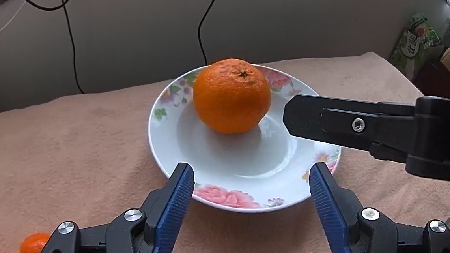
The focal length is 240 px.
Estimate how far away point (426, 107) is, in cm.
4.6
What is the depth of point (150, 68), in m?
0.411
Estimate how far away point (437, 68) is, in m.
0.638
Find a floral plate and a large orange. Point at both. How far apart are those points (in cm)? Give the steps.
Floral plate: at (257, 170), depth ≈ 21.3 cm
Large orange: at (231, 92), depth ≈ 20.8 cm
Difference across the image ≈ 7.3 cm
Depth difference = 21.3 − 20.8 = 0.5 cm
Distance = √(difference across the image² + depth difference²) = √(7.3² + 0.5²) = 7.3 cm
